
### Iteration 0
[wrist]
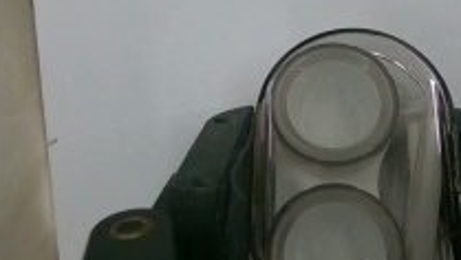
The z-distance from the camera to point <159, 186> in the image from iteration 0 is 118 millimeters.
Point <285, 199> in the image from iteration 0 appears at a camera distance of 86 millimeters.

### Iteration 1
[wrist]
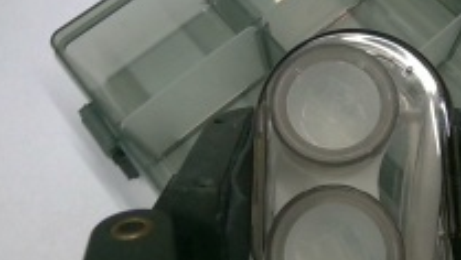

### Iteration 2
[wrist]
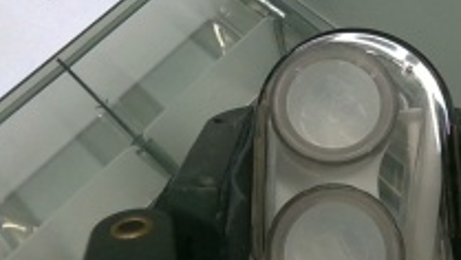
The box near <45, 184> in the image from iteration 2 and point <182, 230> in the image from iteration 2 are 152 millimeters apart.
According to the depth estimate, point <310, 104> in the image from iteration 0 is 86 millimeters from the camera.

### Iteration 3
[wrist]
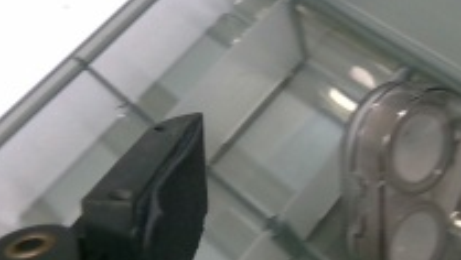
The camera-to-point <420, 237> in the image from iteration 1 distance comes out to 82 millimeters.
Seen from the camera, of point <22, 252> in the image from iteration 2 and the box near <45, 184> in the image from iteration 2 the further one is the box near <45, 184> in the image from iteration 2.
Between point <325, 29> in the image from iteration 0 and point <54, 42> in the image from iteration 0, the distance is 71 millimeters.
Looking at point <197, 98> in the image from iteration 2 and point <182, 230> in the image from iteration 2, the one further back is point <197, 98> in the image from iteration 2.
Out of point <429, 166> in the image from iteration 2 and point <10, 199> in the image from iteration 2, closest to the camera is point <429, 166> in the image from iteration 2.
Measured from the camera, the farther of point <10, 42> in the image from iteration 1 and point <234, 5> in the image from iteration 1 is point <10, 42> in the image from iteration 1.
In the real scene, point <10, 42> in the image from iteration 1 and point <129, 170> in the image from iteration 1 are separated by 98 millimeters, point to point.
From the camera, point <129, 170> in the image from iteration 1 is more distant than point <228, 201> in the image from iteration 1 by 127 millimeters.
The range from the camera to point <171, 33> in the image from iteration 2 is 211 millimeters.
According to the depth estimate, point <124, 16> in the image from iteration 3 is 182 millimeters from the camera.
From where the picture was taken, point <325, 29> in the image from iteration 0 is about 122 millimeters away.
